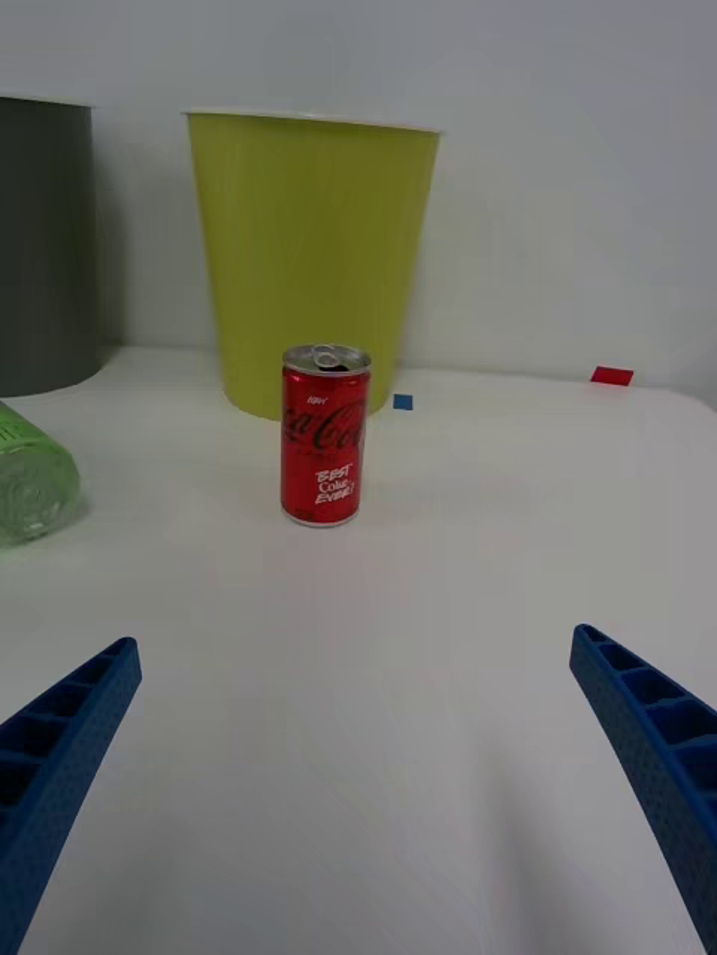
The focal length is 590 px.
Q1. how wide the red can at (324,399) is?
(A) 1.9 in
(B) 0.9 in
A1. (A) 1.9 in

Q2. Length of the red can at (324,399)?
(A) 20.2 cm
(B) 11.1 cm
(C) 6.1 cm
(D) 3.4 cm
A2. (B) 11.1 cm

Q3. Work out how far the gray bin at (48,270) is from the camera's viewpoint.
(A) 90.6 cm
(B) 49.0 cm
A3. (B) 49.0 cm

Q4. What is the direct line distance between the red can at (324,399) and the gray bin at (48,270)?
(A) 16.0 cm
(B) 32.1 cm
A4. (B) 32.1 cm

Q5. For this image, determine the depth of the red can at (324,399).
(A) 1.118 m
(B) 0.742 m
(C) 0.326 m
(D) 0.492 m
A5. (C) 0.326 m

